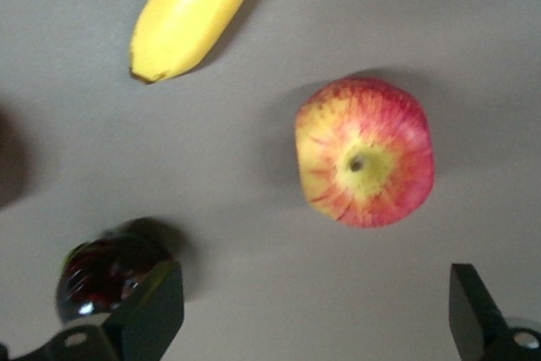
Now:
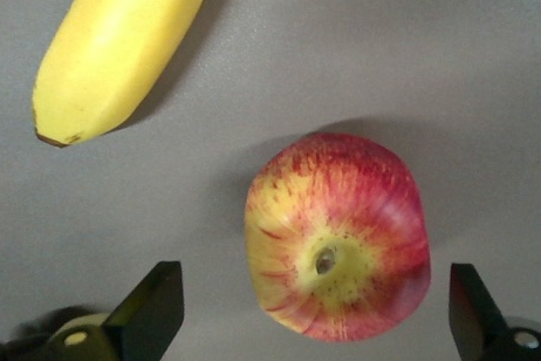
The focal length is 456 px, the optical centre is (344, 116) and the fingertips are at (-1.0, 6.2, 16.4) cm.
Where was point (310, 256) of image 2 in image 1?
[346, 159]
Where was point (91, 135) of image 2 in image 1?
[173, 74]
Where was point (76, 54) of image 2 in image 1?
[168, 9]
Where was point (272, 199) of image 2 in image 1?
[319, 117]
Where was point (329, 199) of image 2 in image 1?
[361, 117]
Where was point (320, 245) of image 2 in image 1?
[353, 152]
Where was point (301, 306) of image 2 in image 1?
[338, 197]
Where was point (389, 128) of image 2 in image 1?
[403, 76]
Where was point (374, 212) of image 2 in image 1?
[394, 126]
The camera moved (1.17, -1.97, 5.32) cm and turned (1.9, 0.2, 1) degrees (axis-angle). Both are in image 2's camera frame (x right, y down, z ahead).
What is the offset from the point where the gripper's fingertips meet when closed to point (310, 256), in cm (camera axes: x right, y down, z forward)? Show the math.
In image 1: (346, 159)
Lens distortion: small
Corrected for the turn = (346, 159) rotated by (-1.9, -0.2, -1) degrees = (345, 174)
Parallax in y = 174 - 256 = -82 px
Pixels from centre = 174 - 116 = 58 px
Depth = (focal length * move down - pixels from centre * move ahead) / parallax = (456 * (-1.97) - 58 * 5.32) / (-82) = (-898.32 - 308.56) / (-82) = -1206.88 / (-82) = 14.7 cm
Right of the camera = (x - centre x) * depth / focal length = (310 - 344) * 14.7 / 456 = -1.1 cm
Down from the camera = (y - centre y) * depth / focal length = (256 - 116) * 14.7 / 456 = 4.5 cm
Offset = (right, down, depth) - fingertips = (-1.1, 4.5, 14.7) - (-1.0, 6.2, 16.4) = (-0.1, -1.7, -1.7) cm
If I closed now, would that point be between the fingertips? no
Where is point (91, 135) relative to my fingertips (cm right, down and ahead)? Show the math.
In image 1: (173, 74)
Lens distortion: small
Corrected for the turn = (173, 74) rotated by (-1.9, -0.2, -1) degrees = (171, 92)
Parallax in x = 171 - 91 = 80 px
Pixels from centre = 171 - 344 = -173 px
Depth = (focal length * move right - pixels from centre * move ahead) / parallax = (456 * 1.17 - (-173) * 5.32) / 80 = (533.52 - (-920.36)) / 80 = 1453.88 / 80 = 18.2 cm
Right of the camera = (x - centre x) * depth / focal length = (91 - 344) * 18.2 / 456 = -10.1 cm
Down from the camera = (y - centre y) * depth / focal length = (135 - 116) * 18.2 / 456 = 0.8 cm
Offset = (right, down, depth) - fingertips = (-10.1, 0.8, 18.2) - (-1.0, 6.2, 16.4) = (-9.1, -5.4, 1.8) cm
If I closed now, would that point be between the fingertips? no
